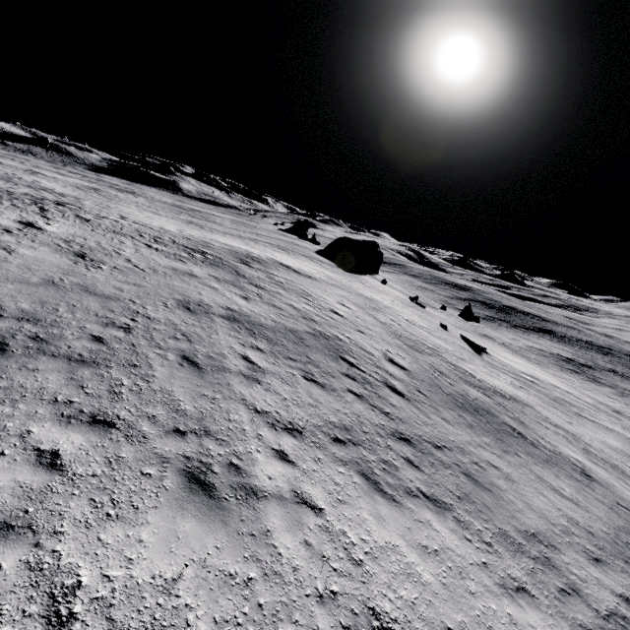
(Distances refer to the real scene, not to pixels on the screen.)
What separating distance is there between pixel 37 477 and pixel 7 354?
12.0ft

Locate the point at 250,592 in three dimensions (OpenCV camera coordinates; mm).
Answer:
(-885, 3804, 4324)

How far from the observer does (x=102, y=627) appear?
11.4 feet

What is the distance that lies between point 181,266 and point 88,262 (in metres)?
4.86

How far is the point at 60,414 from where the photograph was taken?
5848 millimetres

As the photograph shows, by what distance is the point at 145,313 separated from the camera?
10.7 m

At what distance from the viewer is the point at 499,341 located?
56719 mm

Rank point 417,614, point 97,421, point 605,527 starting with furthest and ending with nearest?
point 605,527 → point 97,421 → point 417,614

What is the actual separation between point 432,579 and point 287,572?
3019 mm

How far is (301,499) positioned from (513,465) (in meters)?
9.80

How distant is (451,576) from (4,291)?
13.2 m

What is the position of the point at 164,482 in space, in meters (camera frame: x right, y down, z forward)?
(-2.55, 2.85, 5.36)

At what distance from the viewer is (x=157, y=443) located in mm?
6027

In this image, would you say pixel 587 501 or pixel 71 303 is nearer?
pixel 71 303

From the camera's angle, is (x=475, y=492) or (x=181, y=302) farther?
(x=181, y=302)

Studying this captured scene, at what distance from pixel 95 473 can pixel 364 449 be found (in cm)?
617

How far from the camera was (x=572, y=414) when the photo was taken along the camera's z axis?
22234 millimetres

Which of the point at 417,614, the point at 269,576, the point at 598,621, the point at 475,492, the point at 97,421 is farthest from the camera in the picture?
the point at 475,492

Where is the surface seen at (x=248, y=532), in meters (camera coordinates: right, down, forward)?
(-1.07, 3.51, 5.09)

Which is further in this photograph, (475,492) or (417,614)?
(475,492)

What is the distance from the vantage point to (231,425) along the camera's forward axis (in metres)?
7.19

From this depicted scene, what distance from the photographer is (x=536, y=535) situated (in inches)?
338

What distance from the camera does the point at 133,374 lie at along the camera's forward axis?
7.62 m
